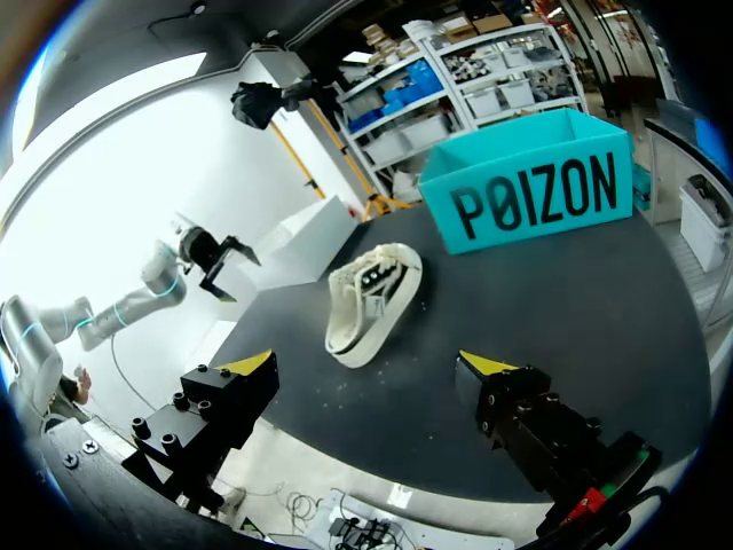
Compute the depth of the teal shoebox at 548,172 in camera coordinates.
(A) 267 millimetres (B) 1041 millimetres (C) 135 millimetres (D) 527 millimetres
A
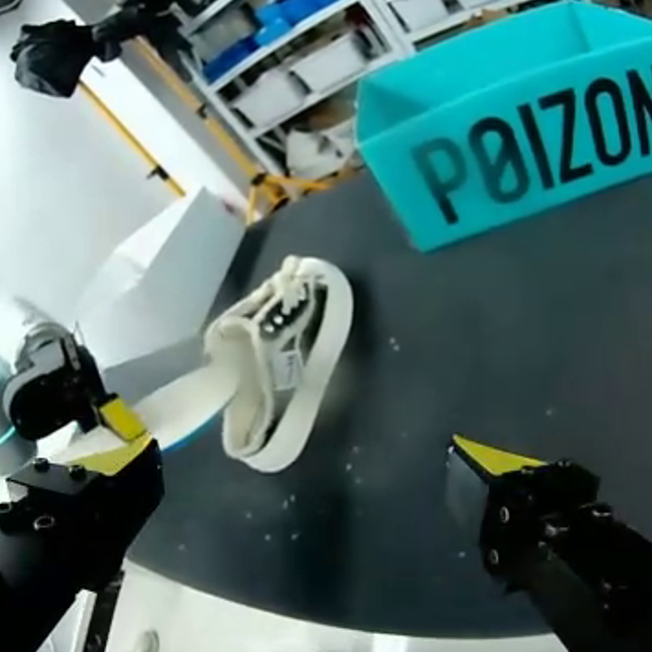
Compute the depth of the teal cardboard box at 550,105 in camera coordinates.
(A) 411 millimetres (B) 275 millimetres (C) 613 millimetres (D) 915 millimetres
B
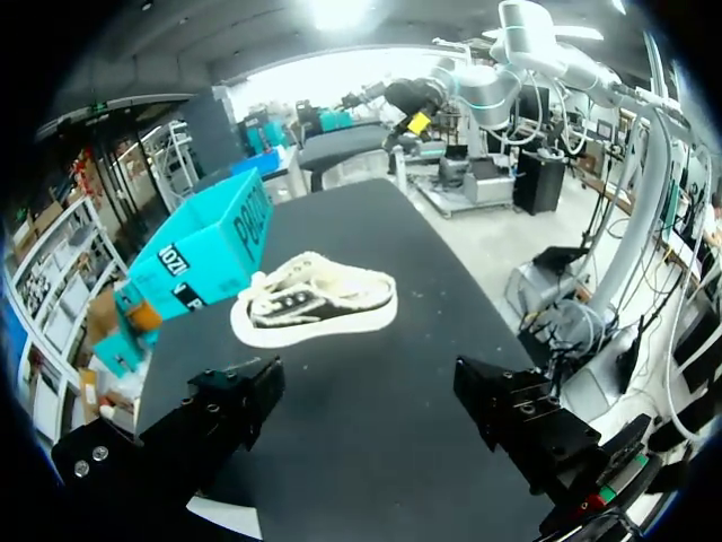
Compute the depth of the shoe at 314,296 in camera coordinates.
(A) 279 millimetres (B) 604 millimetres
A
